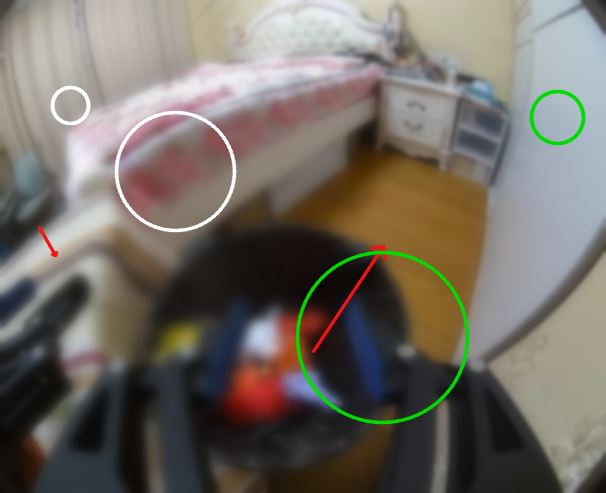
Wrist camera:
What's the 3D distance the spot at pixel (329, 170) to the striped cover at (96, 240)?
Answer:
49.4 inches.
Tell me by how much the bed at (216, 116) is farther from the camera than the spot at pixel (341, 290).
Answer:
12.9 inches.
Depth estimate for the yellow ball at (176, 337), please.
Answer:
9.0 inches.
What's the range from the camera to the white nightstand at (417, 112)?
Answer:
49.2 inches.
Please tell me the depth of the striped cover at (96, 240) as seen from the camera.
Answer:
8.7 inches.
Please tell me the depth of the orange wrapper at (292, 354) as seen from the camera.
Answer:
10.6 inches.
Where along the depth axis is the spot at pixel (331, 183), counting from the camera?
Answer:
53.4 inches.
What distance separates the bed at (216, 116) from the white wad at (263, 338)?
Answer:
25.2 inches.
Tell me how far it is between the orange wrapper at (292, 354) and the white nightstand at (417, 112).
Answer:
61.0 inches.
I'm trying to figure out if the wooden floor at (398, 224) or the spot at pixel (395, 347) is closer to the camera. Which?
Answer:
The spot at pixel (395, 347).
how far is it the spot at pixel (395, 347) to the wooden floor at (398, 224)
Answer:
43.6 inches.
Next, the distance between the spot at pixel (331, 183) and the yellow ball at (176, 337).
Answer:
49.3 inches.
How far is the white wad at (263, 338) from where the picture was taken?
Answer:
11.5 inches.
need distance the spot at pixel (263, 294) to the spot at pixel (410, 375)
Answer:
11.7 inches.
